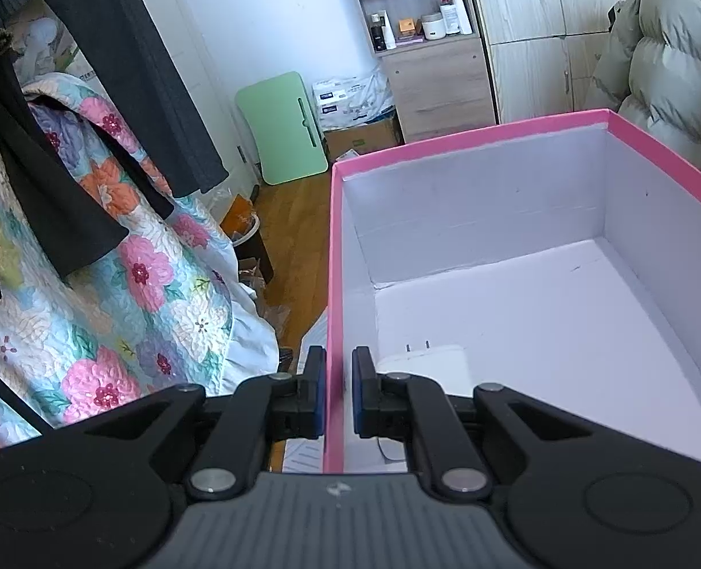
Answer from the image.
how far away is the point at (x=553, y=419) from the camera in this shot Approx. 3.0 inches.
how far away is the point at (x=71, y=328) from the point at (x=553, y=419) Approx. 26.0 inches.
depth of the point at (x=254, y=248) Approx. 62.1 inches.
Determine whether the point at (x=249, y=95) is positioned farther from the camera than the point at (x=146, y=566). Yes.
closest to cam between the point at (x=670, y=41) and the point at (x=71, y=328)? The point at (x=71, y=328).
